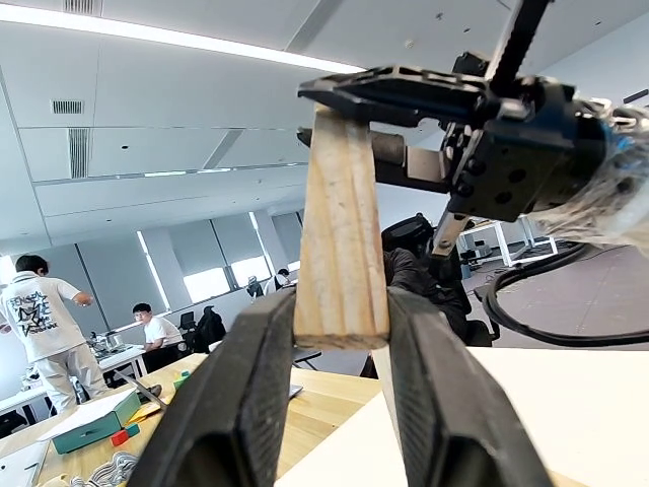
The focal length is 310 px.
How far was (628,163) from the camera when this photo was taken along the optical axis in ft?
0.577

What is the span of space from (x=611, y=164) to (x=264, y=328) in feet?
0.716

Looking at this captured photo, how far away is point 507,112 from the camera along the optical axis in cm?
15.2

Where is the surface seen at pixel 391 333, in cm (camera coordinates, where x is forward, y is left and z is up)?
(8.9, -1.7, -1.9)

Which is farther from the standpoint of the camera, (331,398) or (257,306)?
(331,398)

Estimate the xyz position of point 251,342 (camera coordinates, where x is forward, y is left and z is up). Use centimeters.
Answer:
(6.8, 1.8, -1.7)

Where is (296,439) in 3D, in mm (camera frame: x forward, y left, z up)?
(568, 68, -320)

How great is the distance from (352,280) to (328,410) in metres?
0.609

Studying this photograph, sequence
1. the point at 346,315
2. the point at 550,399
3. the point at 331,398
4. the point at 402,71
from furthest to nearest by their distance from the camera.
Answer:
1. the point at 331,398
2. the point at 550,399
3. the point at 402,71
4. the point at 346,315

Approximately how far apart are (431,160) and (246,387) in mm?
181

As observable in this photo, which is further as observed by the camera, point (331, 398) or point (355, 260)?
point (331, 398)

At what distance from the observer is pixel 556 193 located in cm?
18.4

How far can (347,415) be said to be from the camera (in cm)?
59.4

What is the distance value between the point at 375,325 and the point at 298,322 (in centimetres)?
2.3

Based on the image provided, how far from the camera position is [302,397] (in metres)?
0.724

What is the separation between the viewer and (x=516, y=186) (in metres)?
0.170

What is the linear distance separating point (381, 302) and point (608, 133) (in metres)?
0.184

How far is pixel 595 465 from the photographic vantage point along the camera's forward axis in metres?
0.327

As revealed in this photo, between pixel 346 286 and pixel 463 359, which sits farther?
pixel 346 286

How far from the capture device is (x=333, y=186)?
0.120 m

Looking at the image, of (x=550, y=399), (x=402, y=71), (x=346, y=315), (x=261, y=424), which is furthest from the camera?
(x=550, y=399)

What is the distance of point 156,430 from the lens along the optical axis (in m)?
0.054

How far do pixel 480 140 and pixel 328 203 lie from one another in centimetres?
9.2
